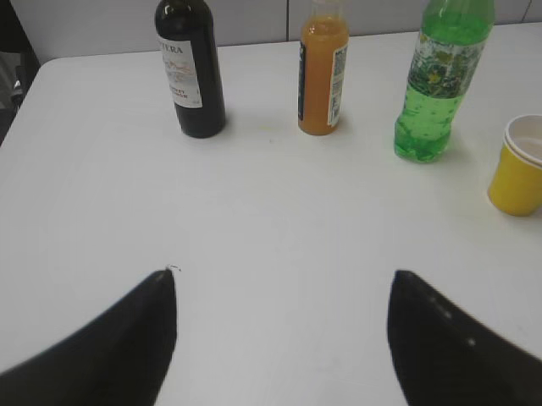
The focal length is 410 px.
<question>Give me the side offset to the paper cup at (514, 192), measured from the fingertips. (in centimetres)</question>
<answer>Right: 22.2 centimetres</answer>
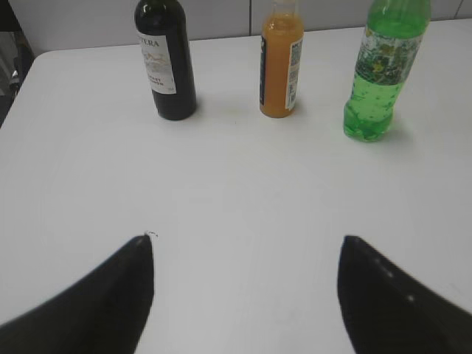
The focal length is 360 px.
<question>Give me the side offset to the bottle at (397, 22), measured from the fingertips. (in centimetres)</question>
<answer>Right: 14.6 centimetres</answer>
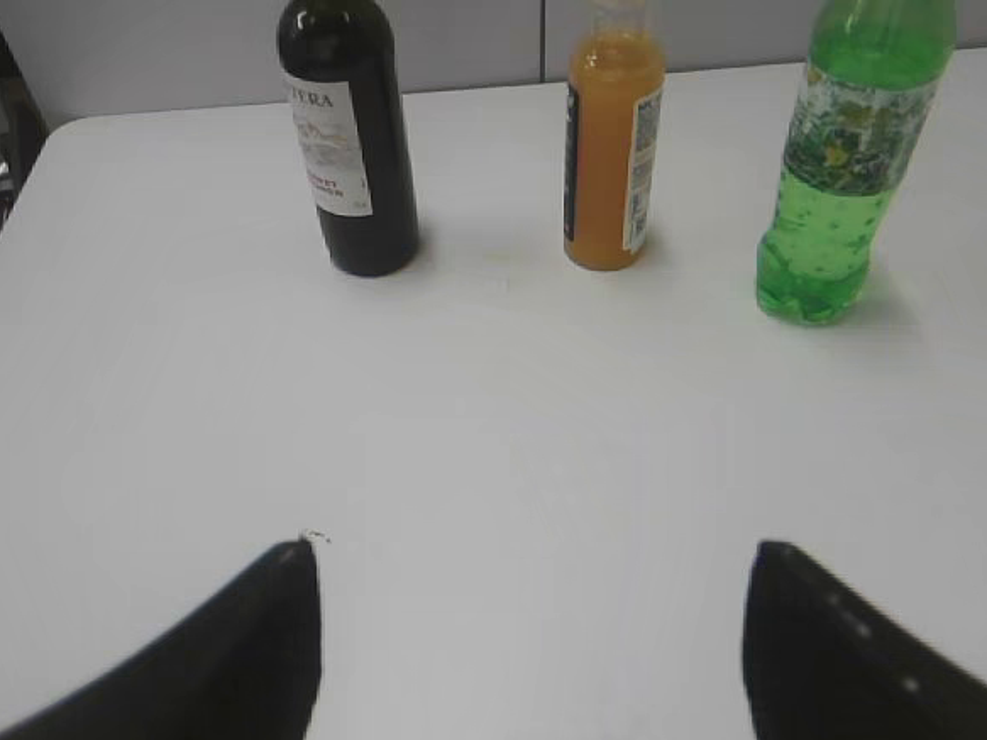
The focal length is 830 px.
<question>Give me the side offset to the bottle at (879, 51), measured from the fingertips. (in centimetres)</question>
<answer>Right: 14.6 centimetres</answer>
